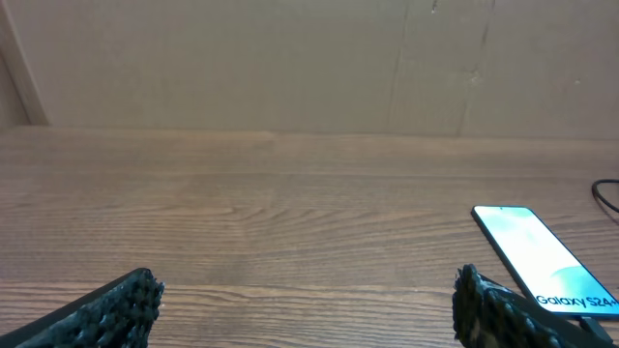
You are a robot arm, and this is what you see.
The off-center distance of the phone from the gripper centerline is 24 cm to the right.
The approach-axis offset between the TCP and the phone is 16 cm.
